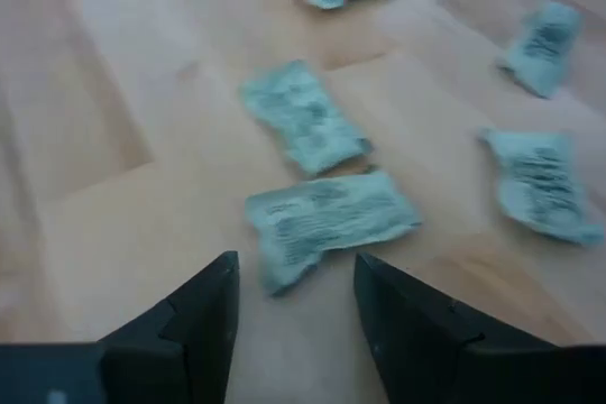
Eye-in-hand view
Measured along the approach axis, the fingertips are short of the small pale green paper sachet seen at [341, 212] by 1.3 cm.
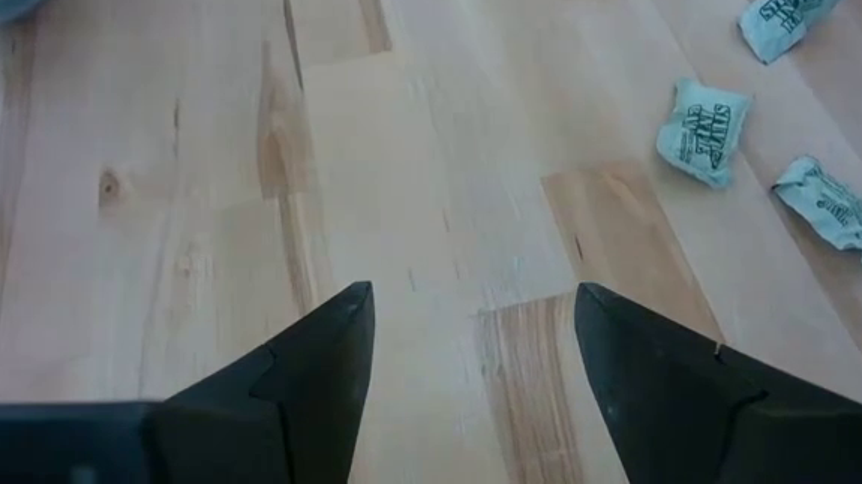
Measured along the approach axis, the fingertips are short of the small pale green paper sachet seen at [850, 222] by 7.2 cm.
